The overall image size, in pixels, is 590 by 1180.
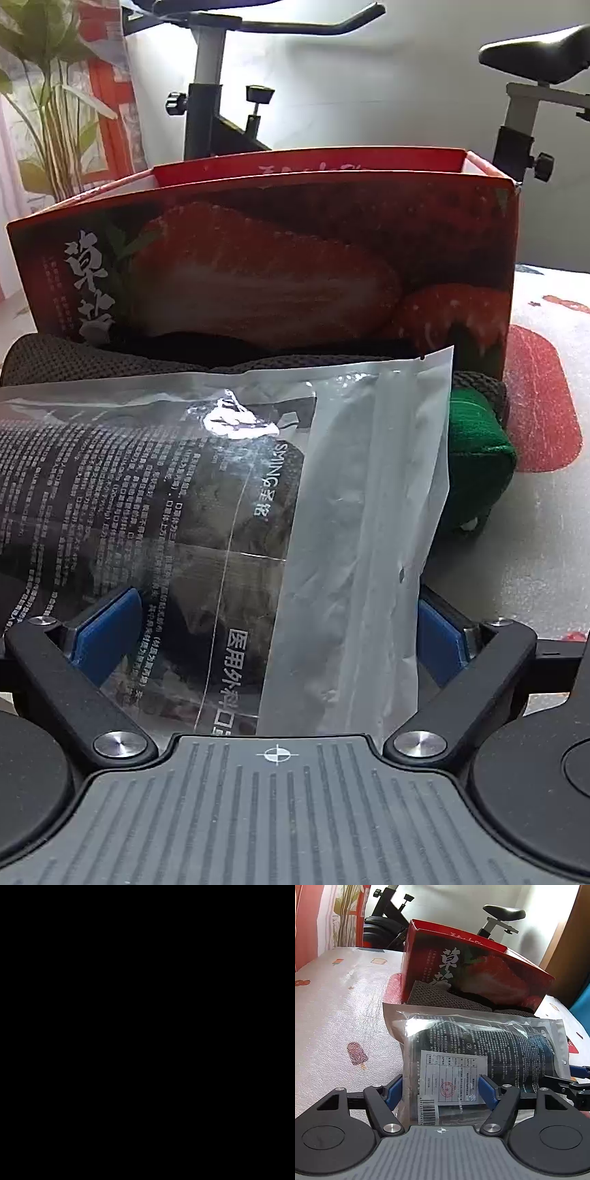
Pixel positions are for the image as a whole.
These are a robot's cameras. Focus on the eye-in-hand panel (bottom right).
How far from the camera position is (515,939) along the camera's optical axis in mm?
887

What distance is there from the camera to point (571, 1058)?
1.005 feet

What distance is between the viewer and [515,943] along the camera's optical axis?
0.886 m

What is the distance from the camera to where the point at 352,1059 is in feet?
0.555

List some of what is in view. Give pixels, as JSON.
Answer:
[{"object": "sealed plastic pouch", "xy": [481, 1053]}]

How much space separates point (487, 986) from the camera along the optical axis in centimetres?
27.7

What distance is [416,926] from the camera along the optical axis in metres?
0.360

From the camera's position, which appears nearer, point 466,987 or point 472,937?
point 466,987

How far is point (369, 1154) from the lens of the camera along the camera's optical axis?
0.042 metres

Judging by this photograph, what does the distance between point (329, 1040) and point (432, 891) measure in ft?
3.610

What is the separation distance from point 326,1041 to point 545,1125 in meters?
0.222

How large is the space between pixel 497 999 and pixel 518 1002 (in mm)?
51

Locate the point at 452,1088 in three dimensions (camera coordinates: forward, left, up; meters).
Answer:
(0.126, -0.008, -0.043)

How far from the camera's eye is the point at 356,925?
1.712 feet

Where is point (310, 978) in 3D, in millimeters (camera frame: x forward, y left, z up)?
(262, 275, 116)

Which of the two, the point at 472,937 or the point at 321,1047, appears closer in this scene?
the point at 321,1047

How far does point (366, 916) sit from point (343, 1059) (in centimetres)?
100.0

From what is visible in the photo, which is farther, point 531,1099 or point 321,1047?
point 321,1047
